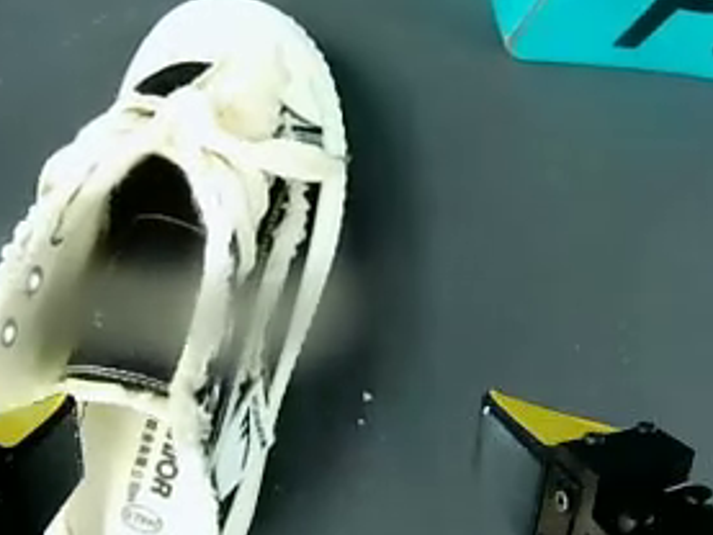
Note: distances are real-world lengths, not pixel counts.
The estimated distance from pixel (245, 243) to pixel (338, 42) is 5.2 inches.
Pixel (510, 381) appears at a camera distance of 9.2 inches.
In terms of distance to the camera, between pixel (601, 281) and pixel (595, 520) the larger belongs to pixel (601, 281).
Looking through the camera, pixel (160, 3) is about 9.5 inches away.
